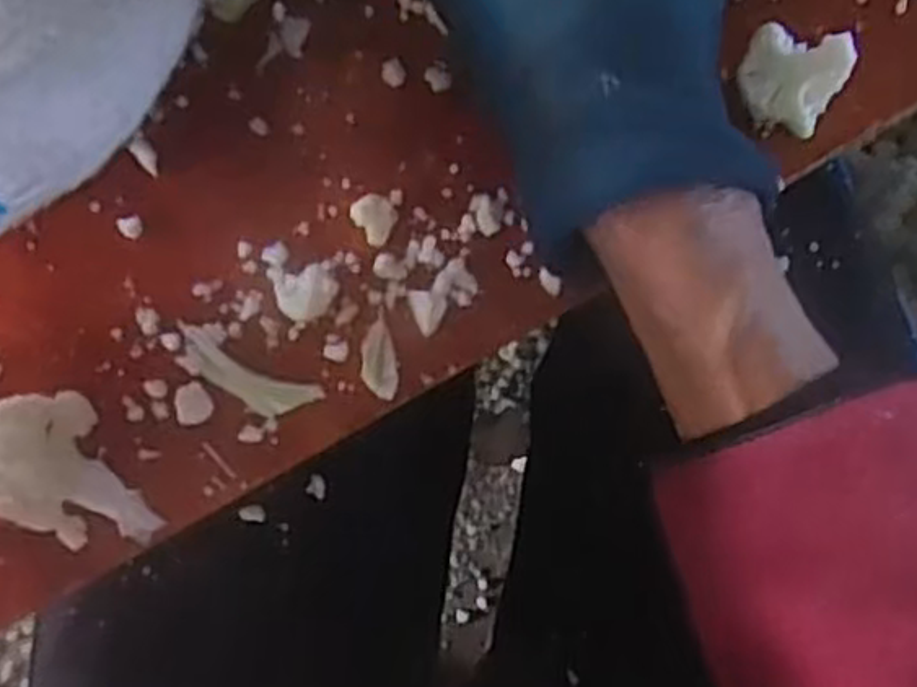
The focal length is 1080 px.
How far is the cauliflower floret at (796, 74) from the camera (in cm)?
31.5
